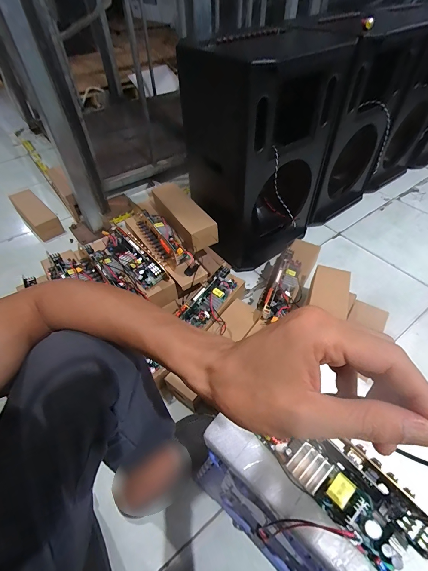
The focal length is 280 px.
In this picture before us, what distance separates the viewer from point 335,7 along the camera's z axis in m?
1.227

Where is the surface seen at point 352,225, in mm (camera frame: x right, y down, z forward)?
(559, -241, 1139)

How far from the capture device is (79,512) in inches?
11.37

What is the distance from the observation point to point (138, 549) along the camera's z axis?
0.531 meters

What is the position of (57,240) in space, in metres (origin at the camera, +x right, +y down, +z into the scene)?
(-0.602, -0.173, 1.082)

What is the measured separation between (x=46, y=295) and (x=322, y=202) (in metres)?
1.026

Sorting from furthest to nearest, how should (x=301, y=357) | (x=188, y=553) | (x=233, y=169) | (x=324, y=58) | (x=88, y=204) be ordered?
(x=88, y=204), (x=233, y=169), (x=324, y=58), (x=188, y=553), (x=301, y=357)

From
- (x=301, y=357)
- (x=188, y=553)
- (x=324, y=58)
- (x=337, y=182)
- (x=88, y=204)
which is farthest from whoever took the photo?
(x=337, y=182)

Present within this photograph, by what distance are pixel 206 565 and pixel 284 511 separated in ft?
1.099

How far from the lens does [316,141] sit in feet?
2.743

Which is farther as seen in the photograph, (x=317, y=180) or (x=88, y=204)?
(x=88, y=204)

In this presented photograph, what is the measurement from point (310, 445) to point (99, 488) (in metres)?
0.502

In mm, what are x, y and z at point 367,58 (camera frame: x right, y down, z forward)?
(412, -608, 755)

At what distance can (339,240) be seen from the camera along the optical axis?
1.075 m

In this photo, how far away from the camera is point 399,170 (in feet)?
4.398

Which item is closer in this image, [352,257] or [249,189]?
[249,189]

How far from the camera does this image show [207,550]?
1.743 ft

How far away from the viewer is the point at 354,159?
123.7cm

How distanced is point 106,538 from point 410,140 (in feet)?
5.973

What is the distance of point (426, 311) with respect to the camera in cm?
85.4

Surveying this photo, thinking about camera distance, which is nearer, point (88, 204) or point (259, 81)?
point (259, 81)

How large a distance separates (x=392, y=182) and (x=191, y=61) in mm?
1080

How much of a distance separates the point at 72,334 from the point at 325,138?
89.5 cm
